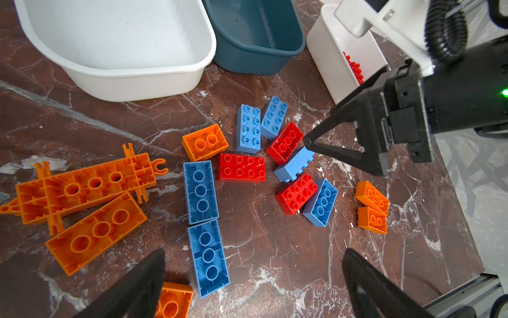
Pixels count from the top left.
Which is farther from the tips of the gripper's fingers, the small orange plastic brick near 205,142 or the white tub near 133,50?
The white tub

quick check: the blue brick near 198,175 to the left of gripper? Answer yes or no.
Yes

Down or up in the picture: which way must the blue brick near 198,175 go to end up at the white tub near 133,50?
Up

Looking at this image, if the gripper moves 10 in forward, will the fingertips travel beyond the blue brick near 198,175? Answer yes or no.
Yes

